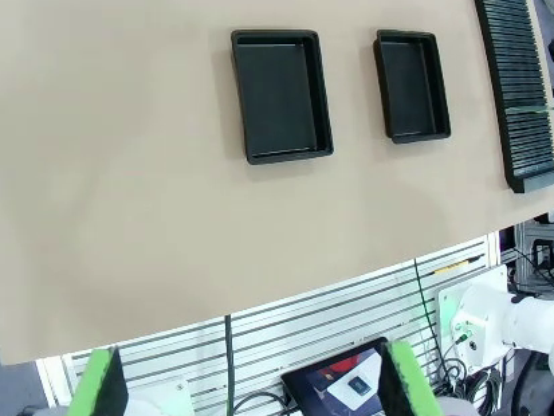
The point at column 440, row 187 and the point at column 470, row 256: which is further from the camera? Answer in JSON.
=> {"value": "point at column 470, row 256"}
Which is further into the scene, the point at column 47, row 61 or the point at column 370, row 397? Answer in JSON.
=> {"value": "point at column 370, row 397"}
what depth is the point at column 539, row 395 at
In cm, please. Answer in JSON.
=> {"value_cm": 251.5}
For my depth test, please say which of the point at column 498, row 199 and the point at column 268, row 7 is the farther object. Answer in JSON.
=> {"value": "point at column 498, row 199"}
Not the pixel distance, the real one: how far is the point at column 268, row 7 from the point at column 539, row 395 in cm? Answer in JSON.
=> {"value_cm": 285.0}
